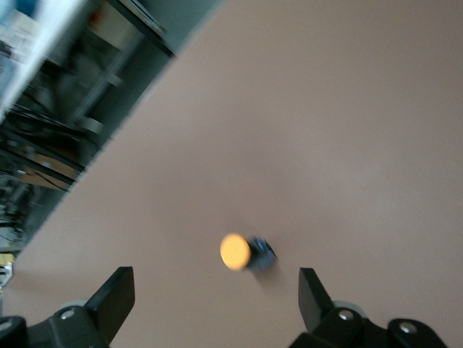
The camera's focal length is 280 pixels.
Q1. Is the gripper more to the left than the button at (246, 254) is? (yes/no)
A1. Yes

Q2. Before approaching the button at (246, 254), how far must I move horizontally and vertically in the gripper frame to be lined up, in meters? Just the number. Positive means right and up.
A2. 0.025, -0.041

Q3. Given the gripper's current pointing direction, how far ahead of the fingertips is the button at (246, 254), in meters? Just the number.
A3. 0.158

